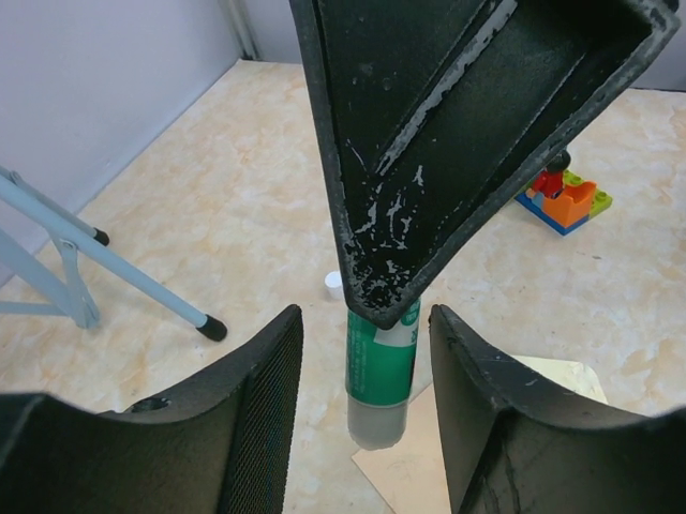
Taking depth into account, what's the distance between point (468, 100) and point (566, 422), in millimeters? 58 millimeters
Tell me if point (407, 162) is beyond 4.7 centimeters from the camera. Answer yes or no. Yes
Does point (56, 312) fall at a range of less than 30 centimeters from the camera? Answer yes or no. No
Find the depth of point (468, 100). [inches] 3.4 inches
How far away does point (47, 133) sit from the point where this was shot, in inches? 24.0 inches
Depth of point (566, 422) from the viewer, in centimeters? 6.5 centimeters
